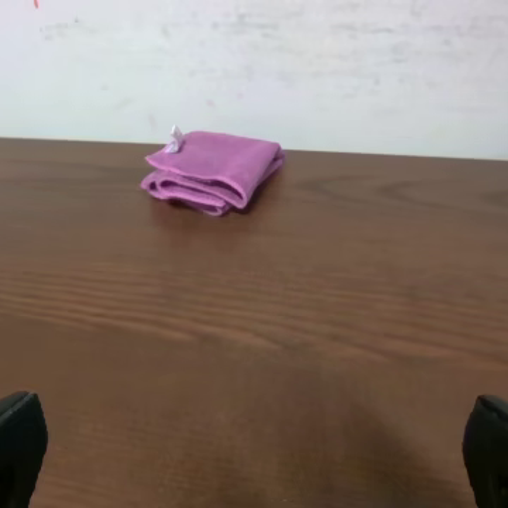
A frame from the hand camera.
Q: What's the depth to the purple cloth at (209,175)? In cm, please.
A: 45.3 centimeters
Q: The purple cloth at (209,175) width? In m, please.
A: 0.116 meters
